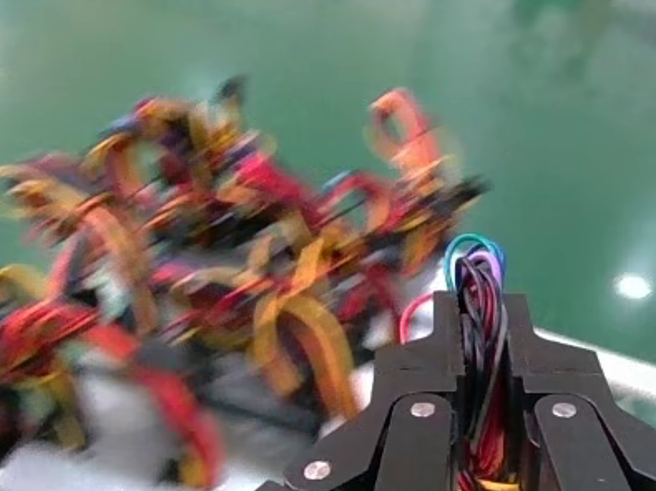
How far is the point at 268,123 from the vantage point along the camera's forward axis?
269.4 centimetres

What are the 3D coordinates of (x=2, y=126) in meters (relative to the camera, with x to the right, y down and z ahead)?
(-0.956, -0.347, 2.351)

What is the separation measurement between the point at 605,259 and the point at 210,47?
172.8 centimetres

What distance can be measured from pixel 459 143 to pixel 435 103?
274 mm

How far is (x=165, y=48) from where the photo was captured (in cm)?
290.1

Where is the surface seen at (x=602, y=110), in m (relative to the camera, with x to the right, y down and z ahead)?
(1.278, -0.634, 3.290)

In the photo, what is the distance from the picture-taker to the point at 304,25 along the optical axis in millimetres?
3334

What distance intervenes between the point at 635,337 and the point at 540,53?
196.6 centimetres

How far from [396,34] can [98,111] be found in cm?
154.2

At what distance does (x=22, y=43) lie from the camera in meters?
2.74

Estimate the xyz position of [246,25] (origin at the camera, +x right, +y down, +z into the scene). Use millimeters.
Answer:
(-325, -918, 3208)

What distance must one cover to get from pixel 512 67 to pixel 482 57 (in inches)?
5.94

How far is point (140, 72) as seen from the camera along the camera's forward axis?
274.3 cm

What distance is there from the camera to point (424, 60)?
3.32 meters

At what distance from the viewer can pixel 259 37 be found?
124.71 inches

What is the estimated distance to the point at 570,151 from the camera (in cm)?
294.8

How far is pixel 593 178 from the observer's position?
2.83 metres
